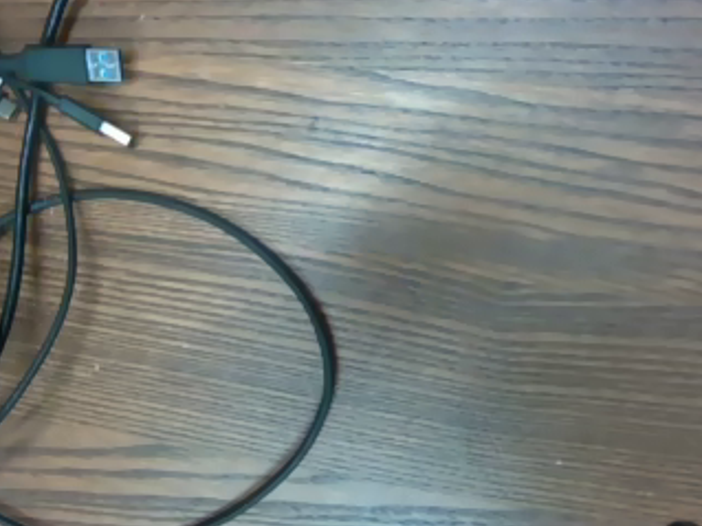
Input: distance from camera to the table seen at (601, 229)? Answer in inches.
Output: 10.5 inches.
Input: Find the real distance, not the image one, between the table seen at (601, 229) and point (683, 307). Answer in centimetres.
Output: 4.1 centimetres.
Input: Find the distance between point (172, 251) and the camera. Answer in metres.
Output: 0.291 metres.
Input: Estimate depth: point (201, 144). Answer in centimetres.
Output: 28.2 centimetres.
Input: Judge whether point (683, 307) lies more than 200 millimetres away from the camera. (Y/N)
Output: Y.
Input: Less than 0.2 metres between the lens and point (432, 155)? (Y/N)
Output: N.
